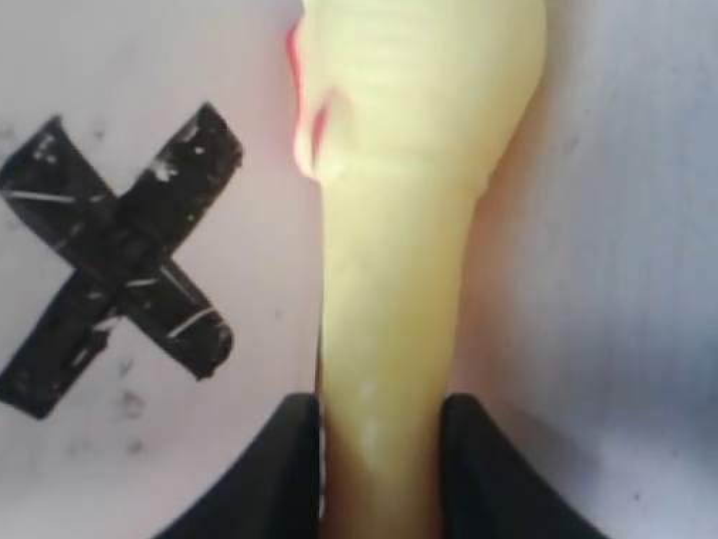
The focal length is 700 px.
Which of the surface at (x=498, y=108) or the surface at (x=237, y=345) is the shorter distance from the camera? surface at (x=498, y=108)
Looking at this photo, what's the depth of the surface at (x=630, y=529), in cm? 11.5
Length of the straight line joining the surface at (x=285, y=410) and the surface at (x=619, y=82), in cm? 7.6
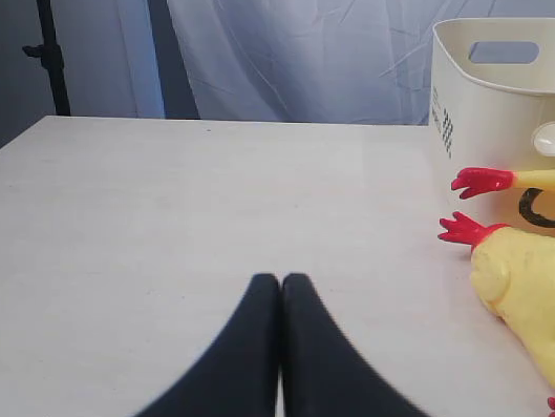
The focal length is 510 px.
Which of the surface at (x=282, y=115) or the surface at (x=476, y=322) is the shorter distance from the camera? surface at (x=476, y=322)
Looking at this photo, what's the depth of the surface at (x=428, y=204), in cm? 50.9
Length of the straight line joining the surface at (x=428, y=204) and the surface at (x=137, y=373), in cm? 30.9
